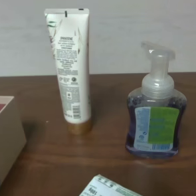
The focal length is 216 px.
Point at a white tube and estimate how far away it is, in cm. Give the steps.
Location: (70, 64)
Endpoints: (66, 9), (69, 129)
Span in pixels = √((69 − 66)² + (129 − 9)²) = 120 px
True span ≈ 20.2 cm
Depth = focal length × true span ÷ span in pixels = 216 × 20.2 ÷ 120 = 36.4 cm
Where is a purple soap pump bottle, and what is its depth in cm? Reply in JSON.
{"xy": [153, 117], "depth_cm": 28.9}
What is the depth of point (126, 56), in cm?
59.6
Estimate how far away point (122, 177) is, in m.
0.302
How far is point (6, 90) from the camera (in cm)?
56.5
